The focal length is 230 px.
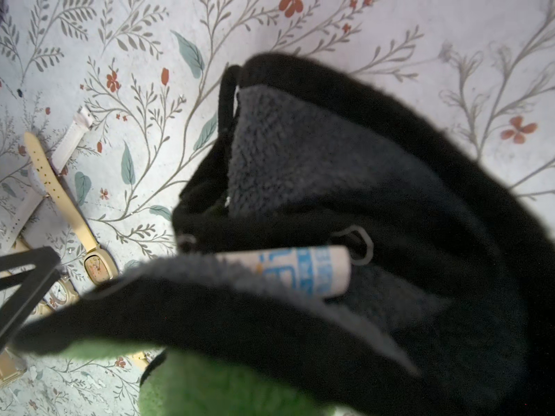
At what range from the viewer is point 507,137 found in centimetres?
12.3

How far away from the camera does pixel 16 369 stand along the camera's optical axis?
29.5cm

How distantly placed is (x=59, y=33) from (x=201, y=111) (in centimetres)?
13.6

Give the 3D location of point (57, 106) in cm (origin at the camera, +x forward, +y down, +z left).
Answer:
(18.3, -8.1, 19.0)

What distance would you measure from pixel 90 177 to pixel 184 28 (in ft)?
0.473

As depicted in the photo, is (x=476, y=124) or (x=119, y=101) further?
(x=119, y=101)

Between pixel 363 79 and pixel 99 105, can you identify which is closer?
pixel 363 79

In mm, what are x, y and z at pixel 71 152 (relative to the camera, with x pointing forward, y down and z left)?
(189, -46, 181)

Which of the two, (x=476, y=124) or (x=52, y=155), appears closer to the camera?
(x=476, y=124)

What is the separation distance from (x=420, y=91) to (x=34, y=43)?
0.286m

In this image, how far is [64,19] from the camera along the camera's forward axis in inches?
6.34

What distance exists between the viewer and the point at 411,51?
0.122m

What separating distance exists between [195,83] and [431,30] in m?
0.134

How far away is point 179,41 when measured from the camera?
0.146 m

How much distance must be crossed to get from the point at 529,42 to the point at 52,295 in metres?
0.424

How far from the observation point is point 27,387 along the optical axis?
1.059 ft

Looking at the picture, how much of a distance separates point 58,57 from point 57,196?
0.114m

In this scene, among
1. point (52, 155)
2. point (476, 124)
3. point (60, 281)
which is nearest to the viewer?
point (476, 124)

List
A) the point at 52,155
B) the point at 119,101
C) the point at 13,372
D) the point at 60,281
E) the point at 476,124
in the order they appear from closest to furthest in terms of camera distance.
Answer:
1. the point at 476,124
2. the point at 119,101
3. the point at 52,155
4. the point at 60,281
5. the point at 13,372

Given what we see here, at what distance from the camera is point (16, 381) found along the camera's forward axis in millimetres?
326

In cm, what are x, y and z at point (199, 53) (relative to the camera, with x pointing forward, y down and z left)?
(14.6, -9.3, 5.1)

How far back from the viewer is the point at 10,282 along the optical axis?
174 mm

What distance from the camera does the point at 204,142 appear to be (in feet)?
0.523
